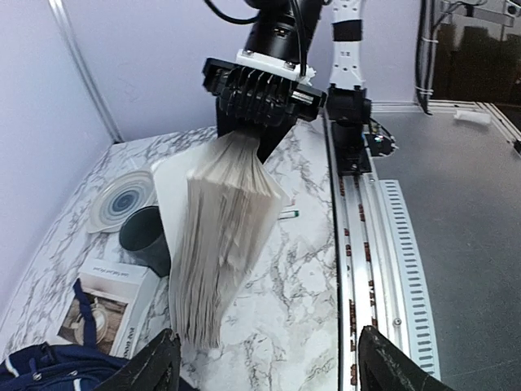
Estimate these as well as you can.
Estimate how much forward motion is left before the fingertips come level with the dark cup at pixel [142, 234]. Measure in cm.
30.1
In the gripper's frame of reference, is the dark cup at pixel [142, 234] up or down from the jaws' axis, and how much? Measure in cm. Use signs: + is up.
-14.0
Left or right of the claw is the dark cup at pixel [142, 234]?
left
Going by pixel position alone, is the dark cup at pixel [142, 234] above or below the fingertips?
above
